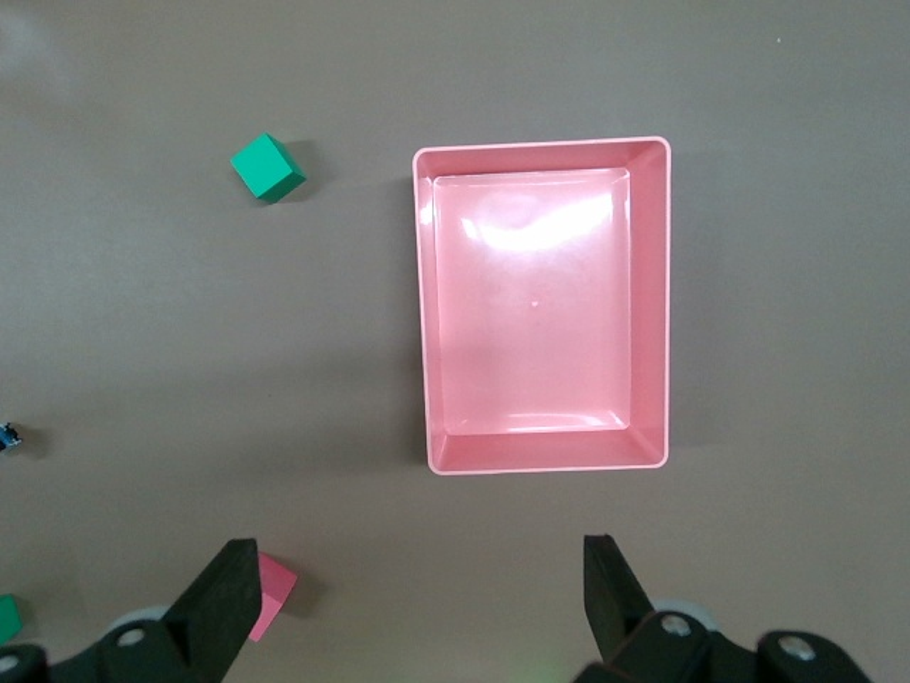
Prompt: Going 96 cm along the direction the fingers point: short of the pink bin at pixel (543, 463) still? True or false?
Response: False.

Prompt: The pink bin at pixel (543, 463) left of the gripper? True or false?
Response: False.

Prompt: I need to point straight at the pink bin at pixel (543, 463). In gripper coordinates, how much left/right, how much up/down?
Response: Right by 10.4 cm and down by 11.2 cm.

